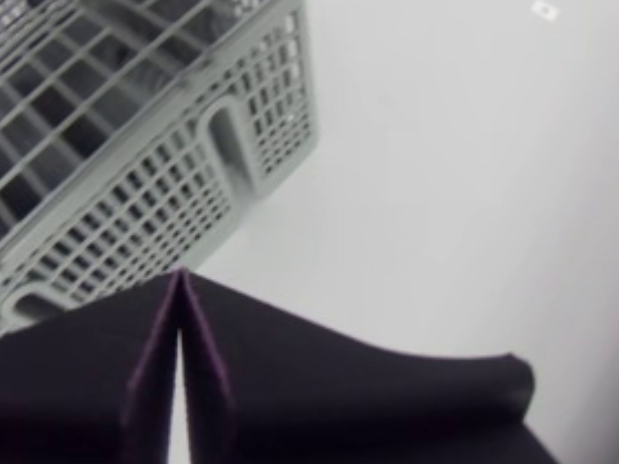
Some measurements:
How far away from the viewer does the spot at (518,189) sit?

About 25.9 centimeters from the camera.

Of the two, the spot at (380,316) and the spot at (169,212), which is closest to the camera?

Looks like the spot at (169,212).

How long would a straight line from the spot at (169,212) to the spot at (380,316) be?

They're about 11.2 centimeters apart.

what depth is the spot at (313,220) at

Close to 26.0 centimeters.

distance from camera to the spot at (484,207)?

Close to 25.7 centimeters.

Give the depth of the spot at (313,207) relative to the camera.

Roughly 26.3 centimeters.

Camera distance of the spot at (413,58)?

Maybe 29.5 centimeters.

